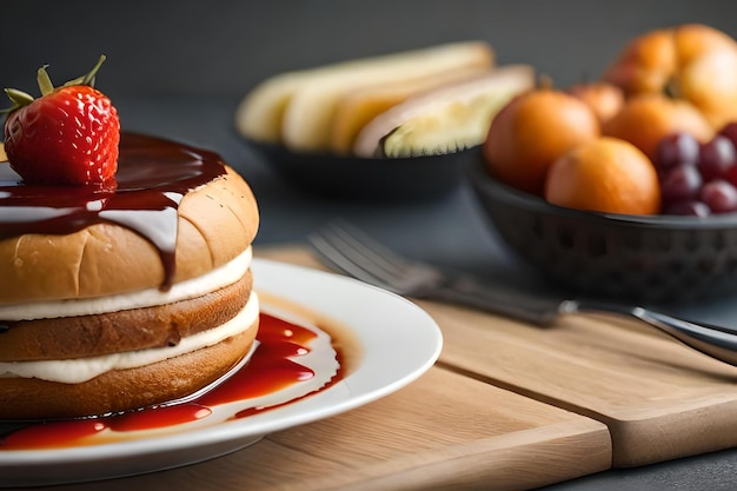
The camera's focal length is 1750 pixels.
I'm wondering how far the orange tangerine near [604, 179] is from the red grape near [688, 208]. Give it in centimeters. distance from the red grape near [688, 208] to the orange tangerine near [604, 179] is roughly 4.2 cm
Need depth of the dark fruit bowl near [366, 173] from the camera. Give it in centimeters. The depth of the dark fruit bowl near [366, 173] is 102.5 cm.
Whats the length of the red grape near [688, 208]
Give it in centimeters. Taking its longest dimension, the red grape near [688, 208] measures about 2.2 cm.
